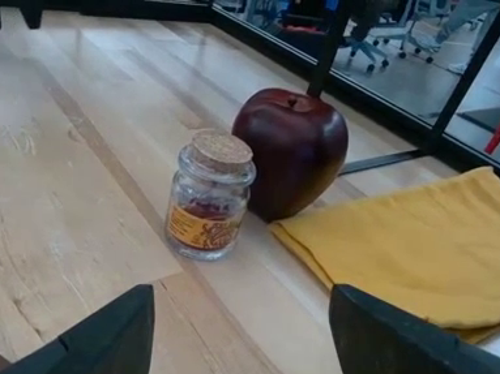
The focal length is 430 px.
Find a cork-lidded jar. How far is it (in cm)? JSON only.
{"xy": [209, 194], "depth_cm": 20.5}
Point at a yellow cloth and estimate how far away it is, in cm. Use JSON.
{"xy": [444, 248], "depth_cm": 27.6}
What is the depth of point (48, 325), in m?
0.178
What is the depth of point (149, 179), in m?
0.279
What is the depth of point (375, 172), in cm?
35.7
